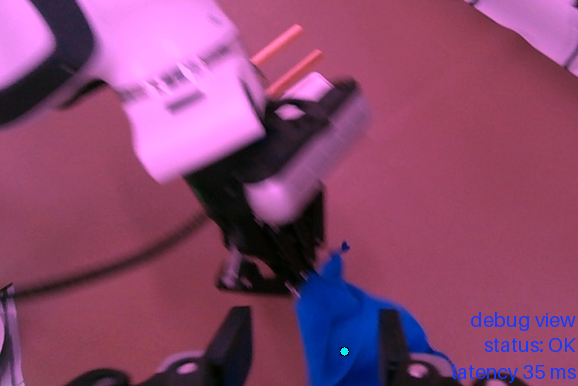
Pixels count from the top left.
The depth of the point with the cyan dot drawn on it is 27.0 cm.
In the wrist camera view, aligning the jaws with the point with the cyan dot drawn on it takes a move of 1.1 cm right and 6.3 cm down.
